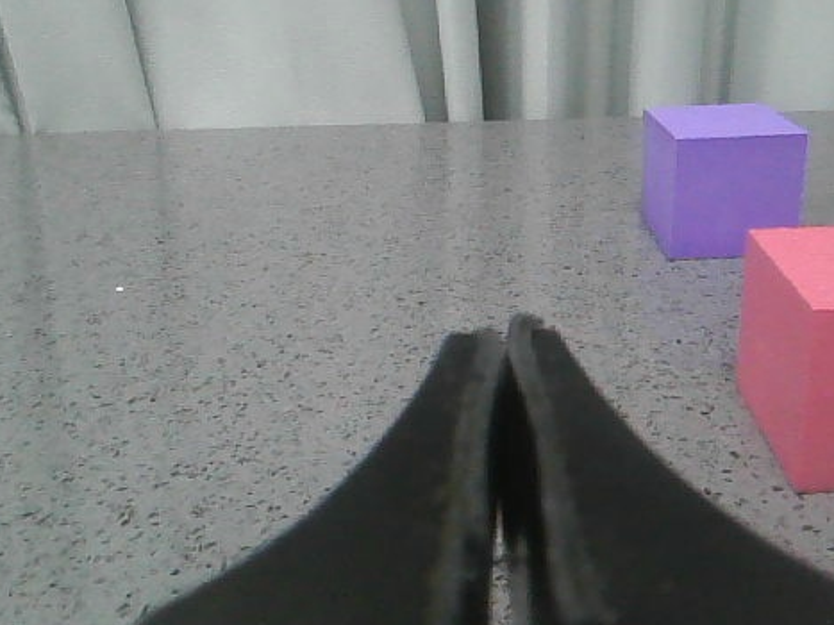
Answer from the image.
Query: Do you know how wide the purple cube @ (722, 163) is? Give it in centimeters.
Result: 7.8cm
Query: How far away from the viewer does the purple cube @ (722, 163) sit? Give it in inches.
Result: 15.6in
